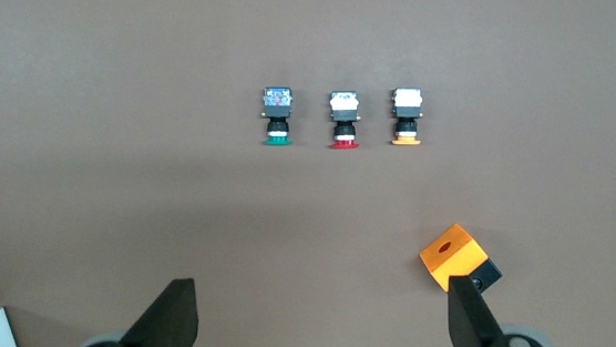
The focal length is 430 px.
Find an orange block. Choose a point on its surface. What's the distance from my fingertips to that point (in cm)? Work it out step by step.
Where the fingertips would meet: pixel (322, 284), depth ~ 16.4 cm
Orange block: pixel (454, 254), depth ~ 54.9 cm
Forward = object depth - fingertip depth = 54.9 - 16.4 = 38.5 cm
Right of the fingertips ~ 14.4 cm
Down from the fingertips ~ 10.2 cm
Total distance = sqrt(forward**2 + right**2 + down**2) = sqrt(38.5**2 + 14.4**2 + 10.2**2) = 42.4 cm
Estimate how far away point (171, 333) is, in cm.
13.0
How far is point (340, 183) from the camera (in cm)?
61.0
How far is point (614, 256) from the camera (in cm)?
63.4
